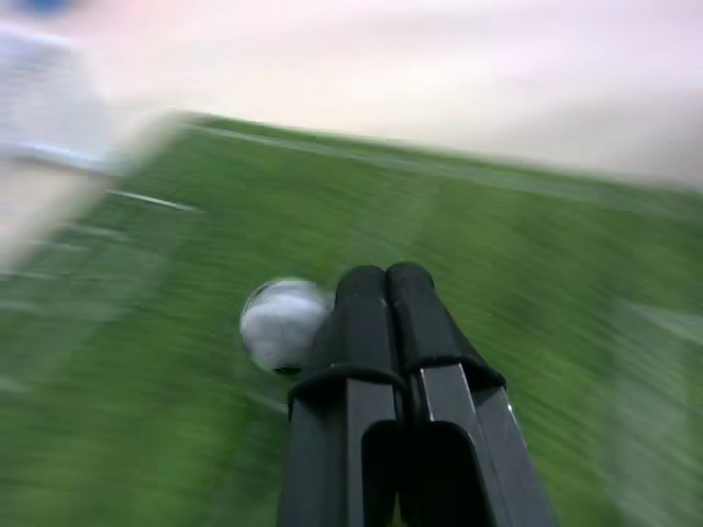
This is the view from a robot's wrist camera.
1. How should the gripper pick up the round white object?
Open the fingers wide, centre them over it and squeeze gently on opposite sides so it doesn't roll away.
2. Between point (568, 410) and point (246, 201), how much farther out is the latter (inches)? Use a full sentence.
The front-to-back separation from point (568, 410) back to point (246, 201) is 2.8 inches.
3. In this image, is the soccer ball at (285, 322) over 2 inches away from the camera? Answer yes or no.
Yes.
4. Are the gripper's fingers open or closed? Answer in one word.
Closed
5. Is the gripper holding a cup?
No, it isn't.
